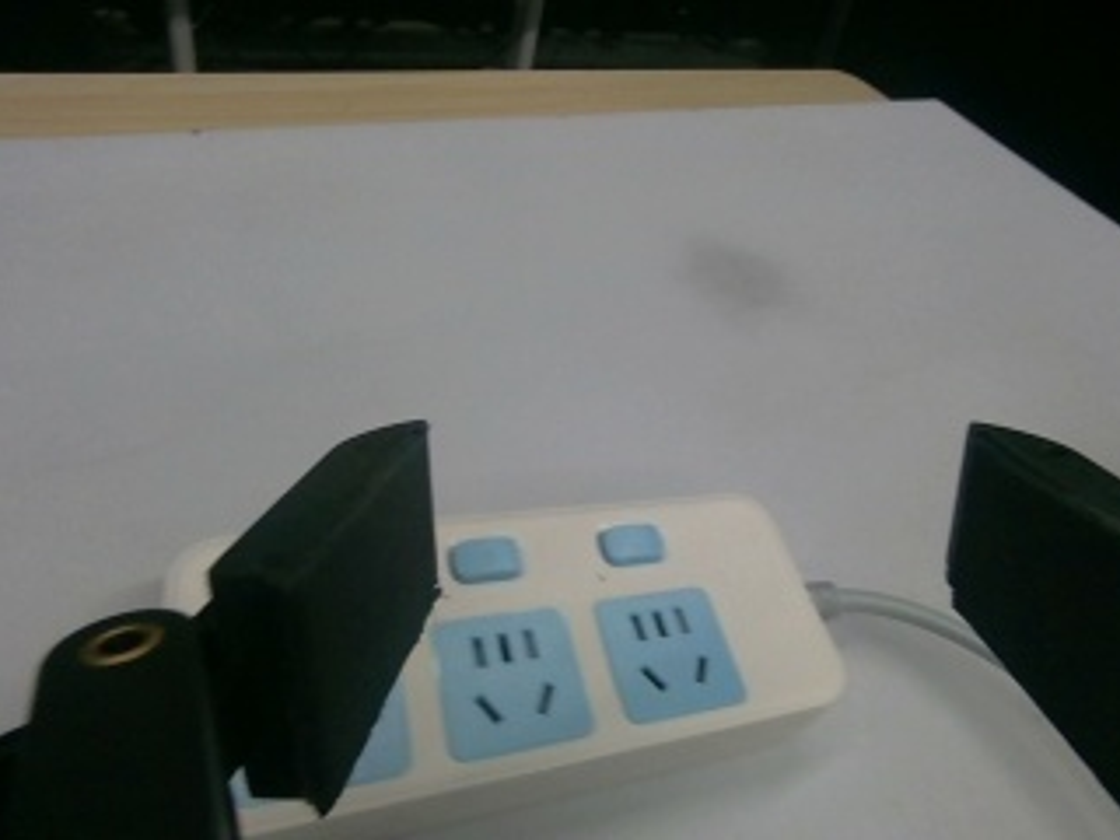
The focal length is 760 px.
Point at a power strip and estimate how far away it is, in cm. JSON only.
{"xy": [624, 656], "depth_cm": 19.3}
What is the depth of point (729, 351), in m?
0.340
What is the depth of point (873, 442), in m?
0.326
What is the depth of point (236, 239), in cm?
30.0
